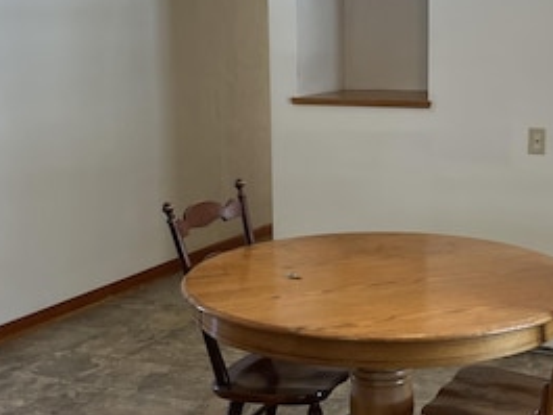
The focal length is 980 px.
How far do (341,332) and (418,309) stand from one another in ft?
0.79

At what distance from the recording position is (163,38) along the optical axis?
532 cm

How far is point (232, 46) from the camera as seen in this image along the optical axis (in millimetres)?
5945

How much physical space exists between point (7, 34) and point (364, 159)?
1657 mm

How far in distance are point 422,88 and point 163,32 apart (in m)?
1.53

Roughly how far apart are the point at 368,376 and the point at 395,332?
0.42 metres

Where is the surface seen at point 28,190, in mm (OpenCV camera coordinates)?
(-1127, -80, 4612)

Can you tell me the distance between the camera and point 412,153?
4238 millimetres

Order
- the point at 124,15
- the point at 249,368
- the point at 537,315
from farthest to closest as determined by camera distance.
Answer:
the point at 124,15 → the point at 249,368 → the point at 537,315

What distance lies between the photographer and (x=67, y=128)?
4.78 metres

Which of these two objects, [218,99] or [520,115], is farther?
[218,99]

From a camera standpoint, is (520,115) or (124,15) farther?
(124,15)

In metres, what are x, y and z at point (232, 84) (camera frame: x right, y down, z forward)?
(-0.26, -0.75, 5.97)

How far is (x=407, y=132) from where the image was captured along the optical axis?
4229 millimetres

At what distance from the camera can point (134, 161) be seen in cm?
523

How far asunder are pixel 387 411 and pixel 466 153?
1.82 meters

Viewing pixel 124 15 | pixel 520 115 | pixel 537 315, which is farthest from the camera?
pixel 124 15

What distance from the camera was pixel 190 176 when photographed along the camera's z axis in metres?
5.66

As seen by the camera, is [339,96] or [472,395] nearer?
[472,395]

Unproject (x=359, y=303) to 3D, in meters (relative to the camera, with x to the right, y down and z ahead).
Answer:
(0.20, 0.23, 2.36)

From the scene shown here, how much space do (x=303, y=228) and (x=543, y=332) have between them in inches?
95.2

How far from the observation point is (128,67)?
511 cm

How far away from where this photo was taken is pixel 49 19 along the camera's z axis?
4599 mm
